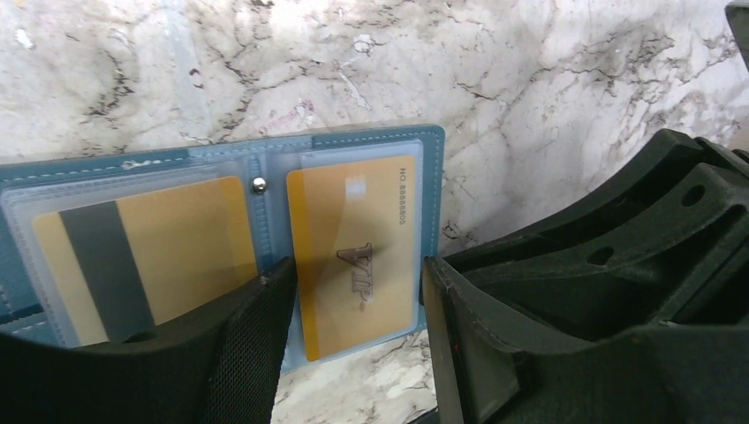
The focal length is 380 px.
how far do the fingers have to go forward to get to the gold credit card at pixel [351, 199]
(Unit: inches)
0.8 inches
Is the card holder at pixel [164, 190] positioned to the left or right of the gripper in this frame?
left
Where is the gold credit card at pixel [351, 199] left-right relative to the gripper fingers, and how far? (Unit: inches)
left: 0.1 inches
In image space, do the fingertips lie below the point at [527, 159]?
yes
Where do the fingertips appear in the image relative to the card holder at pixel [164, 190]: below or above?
below
